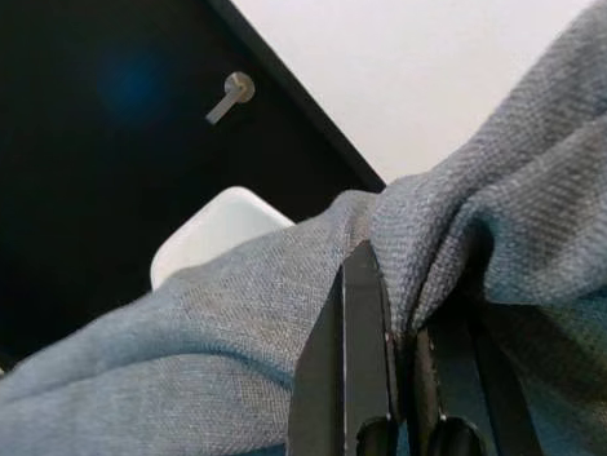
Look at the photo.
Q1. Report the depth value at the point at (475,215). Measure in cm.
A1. 7.3 centimetres.

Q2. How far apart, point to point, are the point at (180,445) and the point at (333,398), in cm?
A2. 6.6 centimetres.

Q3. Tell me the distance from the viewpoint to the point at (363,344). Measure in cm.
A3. 7.8 centimetres.

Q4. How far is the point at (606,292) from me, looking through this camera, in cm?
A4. 7.3 centimetres.

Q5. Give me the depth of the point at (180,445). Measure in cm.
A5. 12.5 centimetres.

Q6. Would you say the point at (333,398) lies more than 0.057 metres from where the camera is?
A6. Yep.

